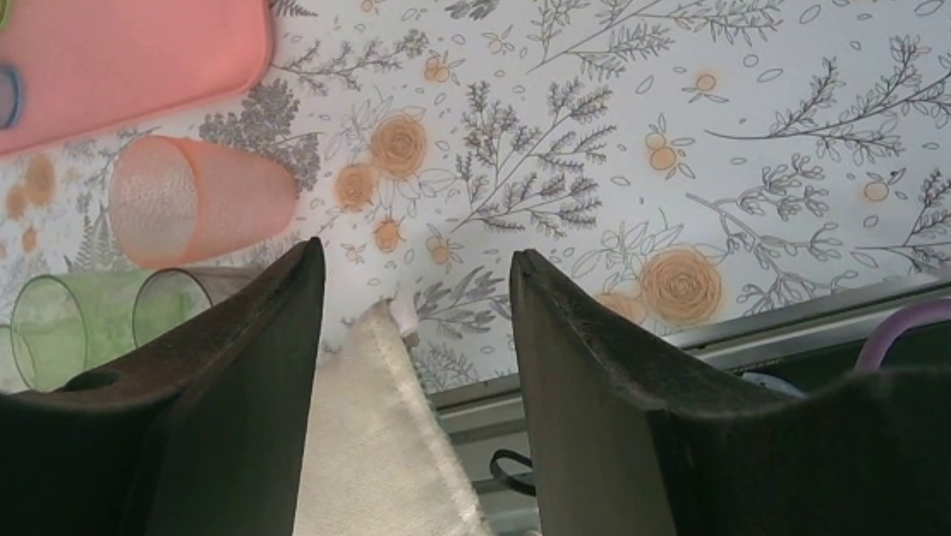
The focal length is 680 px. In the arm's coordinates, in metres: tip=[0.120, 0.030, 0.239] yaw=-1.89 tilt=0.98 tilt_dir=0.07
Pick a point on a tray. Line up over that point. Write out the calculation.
Tray: pixel (163, 24)
Where the gripper would land: (640, 217)
Offset right in the picture ≈ -0.352 m
Offset up in the picture ≈ 0.137 m
Picture right, in the arm's axes = (cos(yaw), sin(yaw)) = (cos(-1.89), sin(-1.89)) = (-0.314, -0.949)
Picture up, in the arm's axes = (-sin(yaw), cos(yaw)) = (0.949, -0.314)
Move = offset right × picture right + offset up × picture up = -0.352 × (-0.314, -0.949) + 0.137 × (0.949, -0.314) = (0.241, 0.291) m
Goal = tip + move = (0.120, 0.030) + (0.241, 0.291) = (0.361, 0.321) m
Length of the move = √(0.241² + 0.291²) = 0.378 m
Lined up before the move (within 0.02 m)? 0.378 ≥ 0.02, so no
